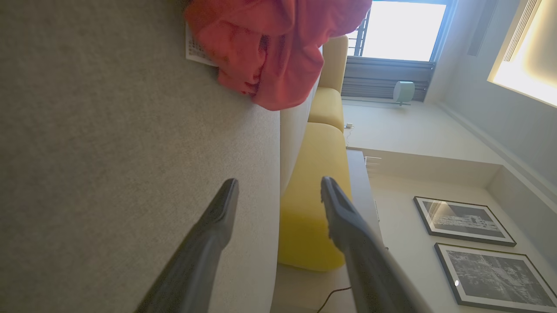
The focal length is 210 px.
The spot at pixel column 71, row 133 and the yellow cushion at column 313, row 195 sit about 971 mm from each other.
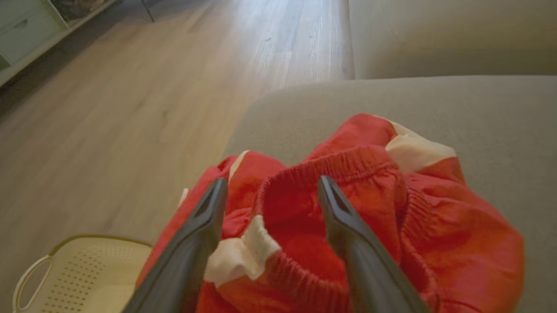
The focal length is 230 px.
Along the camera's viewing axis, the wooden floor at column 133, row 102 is 1107 mm out.
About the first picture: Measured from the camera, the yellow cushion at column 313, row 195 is 1010 mm away.
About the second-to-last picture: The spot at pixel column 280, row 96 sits 182 mm from the camera.
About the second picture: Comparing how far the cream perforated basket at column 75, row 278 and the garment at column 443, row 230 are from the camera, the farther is the cream perforated basket.
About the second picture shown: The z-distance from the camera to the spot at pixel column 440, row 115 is 270 mm.
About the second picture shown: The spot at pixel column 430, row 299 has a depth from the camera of 88 mm.
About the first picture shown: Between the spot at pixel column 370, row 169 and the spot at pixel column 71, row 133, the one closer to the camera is the spot at pixel column 71, row 133.
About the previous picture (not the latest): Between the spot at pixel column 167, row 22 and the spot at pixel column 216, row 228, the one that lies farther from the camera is the spot at pixel column 167, row 22.
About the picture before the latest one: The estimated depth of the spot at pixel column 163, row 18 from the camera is 116 mm.
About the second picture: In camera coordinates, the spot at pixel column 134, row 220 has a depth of 705 mm.
